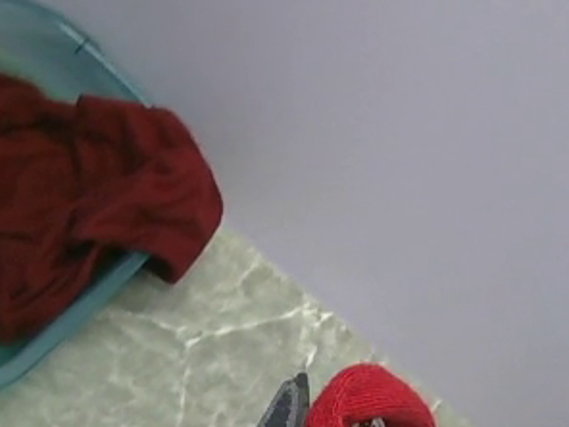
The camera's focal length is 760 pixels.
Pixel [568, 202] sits 686 millimeters from the camera.
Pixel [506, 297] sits 774 millimeters from the camera.
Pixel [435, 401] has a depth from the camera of 881 millimeters.
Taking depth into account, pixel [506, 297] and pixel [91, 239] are 428 millimeters apart.
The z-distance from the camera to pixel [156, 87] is 762 millimeters.
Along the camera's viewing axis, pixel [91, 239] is 585 millimeters out.
